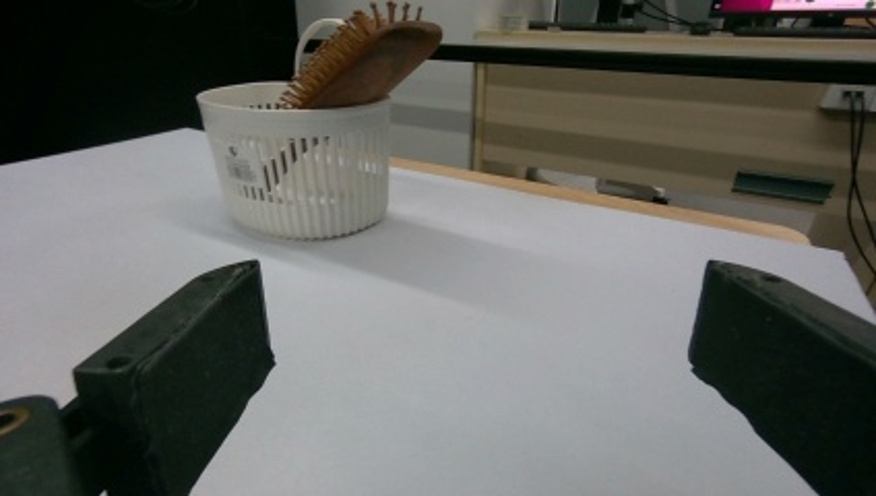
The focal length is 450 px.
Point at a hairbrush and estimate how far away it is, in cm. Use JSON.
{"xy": [379, 46], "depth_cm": 27.2}
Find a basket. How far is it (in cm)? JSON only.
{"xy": [300, 160], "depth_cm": 31.9}
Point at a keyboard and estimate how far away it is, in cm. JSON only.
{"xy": [536, 25], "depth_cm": 144.0}
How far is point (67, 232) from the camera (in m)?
0.361
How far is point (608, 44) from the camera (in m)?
1.224
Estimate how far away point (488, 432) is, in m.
0.190
